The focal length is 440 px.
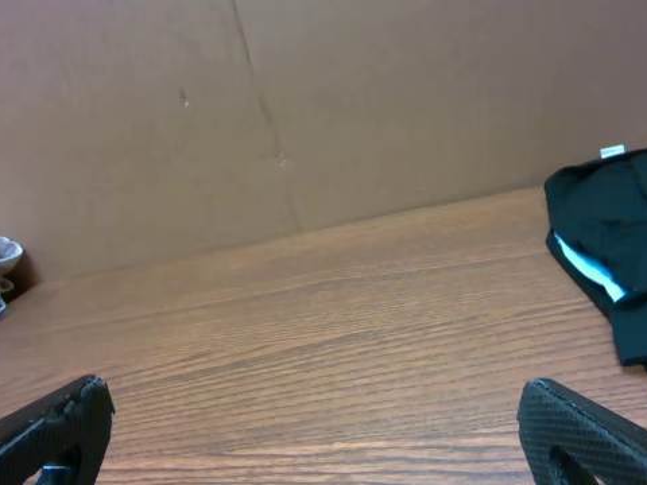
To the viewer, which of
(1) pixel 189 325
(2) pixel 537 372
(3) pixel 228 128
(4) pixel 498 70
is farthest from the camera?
(3) pixel 228 128

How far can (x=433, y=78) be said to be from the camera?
1.757 feet

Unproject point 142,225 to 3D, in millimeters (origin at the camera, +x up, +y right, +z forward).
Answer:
(26, -280, 667)

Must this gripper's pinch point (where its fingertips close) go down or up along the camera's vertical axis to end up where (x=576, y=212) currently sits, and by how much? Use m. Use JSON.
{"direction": "up", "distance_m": 0.065}

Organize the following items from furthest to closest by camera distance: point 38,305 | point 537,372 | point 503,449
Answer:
1. point 38,305
2. point 537,372
3. point 503,449

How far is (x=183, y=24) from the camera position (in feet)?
1.70

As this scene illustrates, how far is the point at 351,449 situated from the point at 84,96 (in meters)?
0.55

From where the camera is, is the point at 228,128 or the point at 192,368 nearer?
the point at 192,368

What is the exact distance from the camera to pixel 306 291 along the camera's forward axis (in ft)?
1.63

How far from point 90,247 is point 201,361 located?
0.39 m

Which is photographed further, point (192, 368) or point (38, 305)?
point (38, 305)

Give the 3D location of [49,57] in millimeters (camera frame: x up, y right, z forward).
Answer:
(237, -351, 546)

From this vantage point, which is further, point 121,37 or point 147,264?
point 147,264

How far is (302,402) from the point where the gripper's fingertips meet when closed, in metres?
0.27

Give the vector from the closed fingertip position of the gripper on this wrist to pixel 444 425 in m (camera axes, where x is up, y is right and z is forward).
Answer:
(-0.090, 0.084, 0.204)

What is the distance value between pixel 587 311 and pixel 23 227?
773 mm

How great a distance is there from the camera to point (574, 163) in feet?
1.90

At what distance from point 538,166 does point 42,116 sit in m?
0.68

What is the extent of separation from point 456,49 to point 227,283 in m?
0.40

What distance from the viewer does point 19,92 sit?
573 mm

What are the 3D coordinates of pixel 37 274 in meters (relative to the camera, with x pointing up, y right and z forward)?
(-0.054, -0.489, 0.731)

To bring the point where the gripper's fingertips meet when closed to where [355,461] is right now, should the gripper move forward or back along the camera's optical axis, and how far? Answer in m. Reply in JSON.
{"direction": "forward", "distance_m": 0.196}

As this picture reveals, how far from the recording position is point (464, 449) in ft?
0.92

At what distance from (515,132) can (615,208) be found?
182mm

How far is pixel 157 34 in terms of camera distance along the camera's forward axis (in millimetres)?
525

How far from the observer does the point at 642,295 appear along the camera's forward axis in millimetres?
320

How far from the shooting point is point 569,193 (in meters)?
0.50
